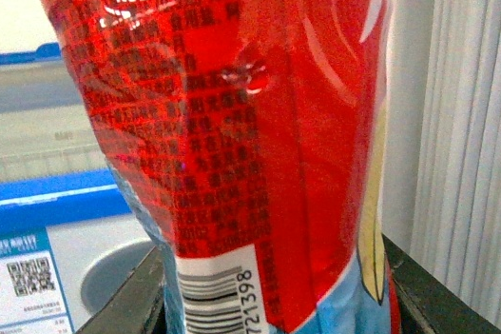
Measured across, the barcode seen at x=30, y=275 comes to 2.6 centimeters.
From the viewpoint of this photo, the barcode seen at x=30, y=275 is 25.4 centimeters away.
